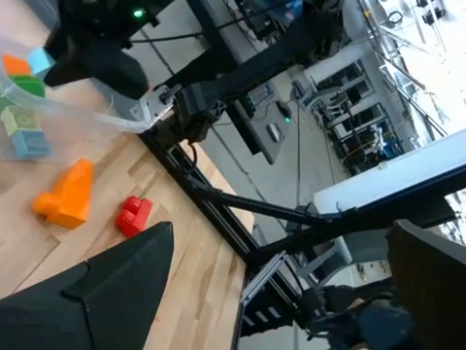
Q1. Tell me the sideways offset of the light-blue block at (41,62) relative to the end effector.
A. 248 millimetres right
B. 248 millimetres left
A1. B.

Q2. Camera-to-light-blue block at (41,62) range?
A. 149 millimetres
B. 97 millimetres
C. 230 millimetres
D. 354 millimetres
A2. D.

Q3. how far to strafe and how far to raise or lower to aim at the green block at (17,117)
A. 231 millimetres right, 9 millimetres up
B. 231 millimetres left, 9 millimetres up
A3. B.

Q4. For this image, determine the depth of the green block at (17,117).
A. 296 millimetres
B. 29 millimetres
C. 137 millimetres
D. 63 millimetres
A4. A.

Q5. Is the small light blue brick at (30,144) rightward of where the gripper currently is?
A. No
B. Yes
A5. A.

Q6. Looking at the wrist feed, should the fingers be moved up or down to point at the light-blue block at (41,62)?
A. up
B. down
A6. A.

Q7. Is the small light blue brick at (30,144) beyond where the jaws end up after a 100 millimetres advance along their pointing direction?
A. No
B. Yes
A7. B.

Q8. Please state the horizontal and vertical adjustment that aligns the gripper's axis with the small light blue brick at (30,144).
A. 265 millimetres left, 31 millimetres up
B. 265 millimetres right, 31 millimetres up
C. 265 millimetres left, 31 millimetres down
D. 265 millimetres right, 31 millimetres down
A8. C.

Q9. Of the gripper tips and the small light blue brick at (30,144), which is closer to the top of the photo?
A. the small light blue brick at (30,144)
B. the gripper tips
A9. A.

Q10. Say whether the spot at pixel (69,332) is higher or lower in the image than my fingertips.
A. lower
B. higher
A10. A.

